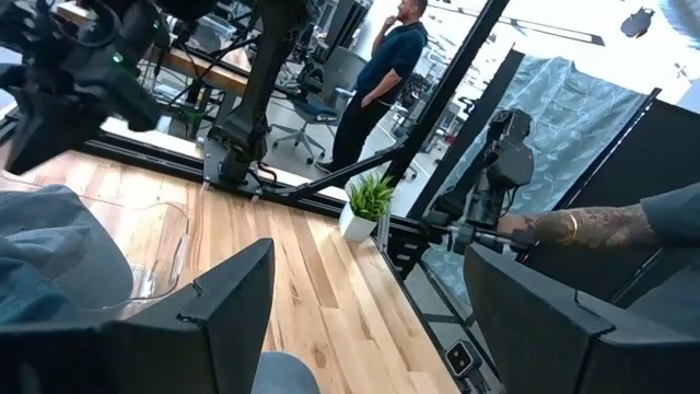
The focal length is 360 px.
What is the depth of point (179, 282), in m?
0.504
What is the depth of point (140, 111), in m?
0.315
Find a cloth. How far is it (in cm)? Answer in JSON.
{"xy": [397, 55], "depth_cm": 259.1}
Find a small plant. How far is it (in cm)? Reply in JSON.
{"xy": [370, 195], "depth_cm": 81.0}
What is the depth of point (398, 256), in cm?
106.1
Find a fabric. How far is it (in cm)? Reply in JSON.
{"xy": [580, 107], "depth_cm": 225.7}
